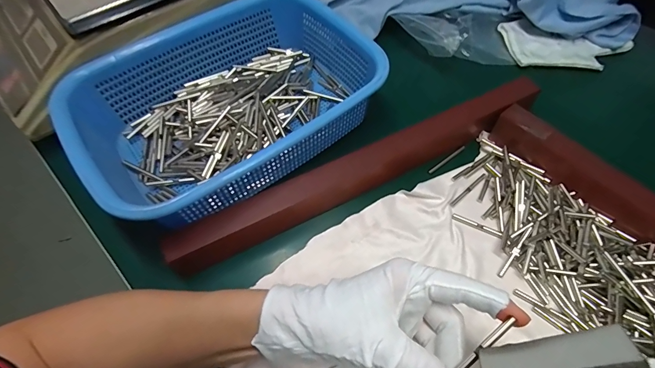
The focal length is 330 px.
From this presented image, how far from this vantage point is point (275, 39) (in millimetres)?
439

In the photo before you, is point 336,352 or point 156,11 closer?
point 336,352

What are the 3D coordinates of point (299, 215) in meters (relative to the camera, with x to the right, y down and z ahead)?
(-0.025, 0.030, 0.312)

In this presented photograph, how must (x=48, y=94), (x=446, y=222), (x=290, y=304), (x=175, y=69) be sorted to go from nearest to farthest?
(x=290, y=304) < (x=446, y=222) < (x=48, y=94) < (x=175, y=69)

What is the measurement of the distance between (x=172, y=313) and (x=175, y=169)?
16.6 cm

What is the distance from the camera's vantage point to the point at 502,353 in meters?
0.17

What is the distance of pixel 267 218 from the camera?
0.948 feet

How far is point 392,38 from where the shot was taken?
1.491ft

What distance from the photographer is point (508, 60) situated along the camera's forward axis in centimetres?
42.7

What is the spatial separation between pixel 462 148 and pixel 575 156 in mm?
111

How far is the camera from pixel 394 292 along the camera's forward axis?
7.67 inches

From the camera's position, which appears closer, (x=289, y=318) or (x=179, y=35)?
(x=289, y=318)

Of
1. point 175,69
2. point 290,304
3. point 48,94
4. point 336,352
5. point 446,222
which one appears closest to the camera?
point 336,352

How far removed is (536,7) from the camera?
16.12 inches

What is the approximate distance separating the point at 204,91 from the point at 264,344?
29.8 cm

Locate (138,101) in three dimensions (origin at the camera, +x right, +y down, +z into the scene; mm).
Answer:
(-204, -89, 385)

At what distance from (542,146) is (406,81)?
21.4 cm

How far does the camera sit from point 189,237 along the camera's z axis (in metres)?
0.28

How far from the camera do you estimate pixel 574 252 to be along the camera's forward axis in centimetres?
26.8

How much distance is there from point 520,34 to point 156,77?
1.485 feet

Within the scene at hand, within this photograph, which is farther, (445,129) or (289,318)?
(445,129)

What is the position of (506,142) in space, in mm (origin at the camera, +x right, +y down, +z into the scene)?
(194, -45, 348)

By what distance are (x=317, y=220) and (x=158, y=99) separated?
23.6cm
